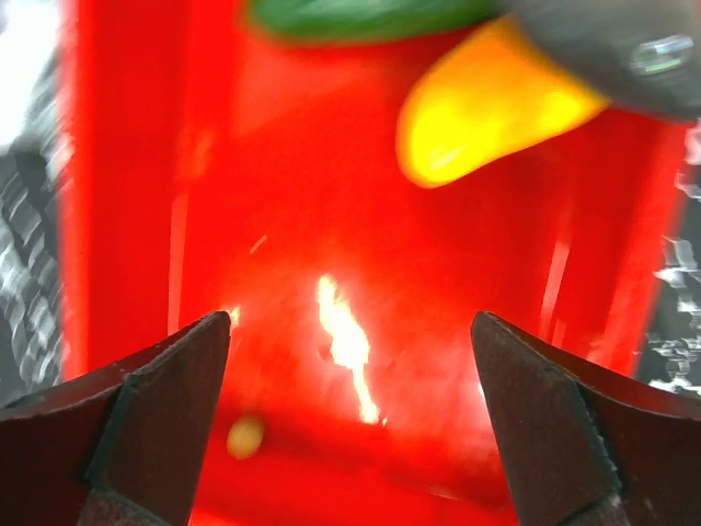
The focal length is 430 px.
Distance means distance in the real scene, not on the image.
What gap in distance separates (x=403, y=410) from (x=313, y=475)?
7.7 cm

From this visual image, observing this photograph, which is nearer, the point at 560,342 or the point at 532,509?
the point at 532,509

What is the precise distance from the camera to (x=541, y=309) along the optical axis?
0.253 m

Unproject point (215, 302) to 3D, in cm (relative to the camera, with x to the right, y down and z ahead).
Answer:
(-10.0, 2.5, 30.6)

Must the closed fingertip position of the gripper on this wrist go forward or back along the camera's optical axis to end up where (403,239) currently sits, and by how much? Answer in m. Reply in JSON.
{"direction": "forward", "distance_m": 0.118}

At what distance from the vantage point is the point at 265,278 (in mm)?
293

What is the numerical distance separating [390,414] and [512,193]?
0.161 metres

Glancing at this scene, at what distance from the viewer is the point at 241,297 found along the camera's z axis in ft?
0.985

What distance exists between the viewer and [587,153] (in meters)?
0.233

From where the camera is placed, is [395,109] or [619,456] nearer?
[619,456]

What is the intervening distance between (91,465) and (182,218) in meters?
0.248

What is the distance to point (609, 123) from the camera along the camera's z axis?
0.221m

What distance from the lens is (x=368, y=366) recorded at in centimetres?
28.6

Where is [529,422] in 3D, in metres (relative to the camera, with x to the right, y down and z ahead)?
(0.042, 0.037, 0.102)

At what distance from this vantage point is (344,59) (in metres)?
0.257

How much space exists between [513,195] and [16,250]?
387 mm

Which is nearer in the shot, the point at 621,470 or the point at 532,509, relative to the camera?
the point at 621,470

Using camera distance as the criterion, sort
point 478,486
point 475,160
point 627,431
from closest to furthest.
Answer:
point 627,431, point 475,160, point 478,486

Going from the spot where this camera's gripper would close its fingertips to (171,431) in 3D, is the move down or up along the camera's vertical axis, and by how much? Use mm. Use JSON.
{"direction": "down", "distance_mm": 20}

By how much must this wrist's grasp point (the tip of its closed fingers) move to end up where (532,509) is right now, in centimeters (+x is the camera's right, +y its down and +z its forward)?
(4.4, 3.8, -4.9)

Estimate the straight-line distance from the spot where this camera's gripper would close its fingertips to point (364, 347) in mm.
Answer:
139

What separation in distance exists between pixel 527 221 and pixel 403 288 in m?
0.083

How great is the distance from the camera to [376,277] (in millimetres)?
275

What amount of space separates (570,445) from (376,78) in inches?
8.99

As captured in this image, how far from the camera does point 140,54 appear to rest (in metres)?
0.238

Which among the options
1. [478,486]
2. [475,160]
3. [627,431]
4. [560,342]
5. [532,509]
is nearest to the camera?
[627,431]

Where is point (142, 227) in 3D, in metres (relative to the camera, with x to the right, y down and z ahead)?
(-0.133, -0.025, 0.268)
